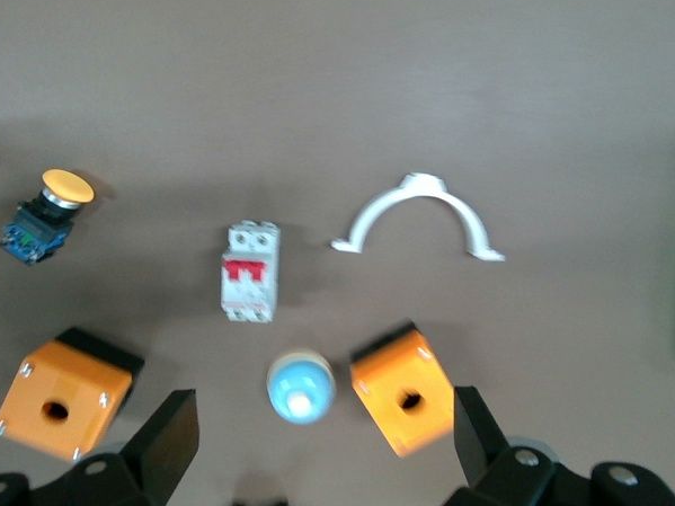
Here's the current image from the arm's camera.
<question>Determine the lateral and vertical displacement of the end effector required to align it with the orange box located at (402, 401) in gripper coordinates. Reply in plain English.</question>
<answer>Go 0.05m to the right and 0.11m down.</answer>
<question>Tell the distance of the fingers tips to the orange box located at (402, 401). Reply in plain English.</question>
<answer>Distance is 0.24m.</answer>
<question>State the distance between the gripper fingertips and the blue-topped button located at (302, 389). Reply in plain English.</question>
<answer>Roughly 0.24m.</answer>
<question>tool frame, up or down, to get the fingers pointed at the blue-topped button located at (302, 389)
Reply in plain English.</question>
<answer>Move the gripper down.</answer>
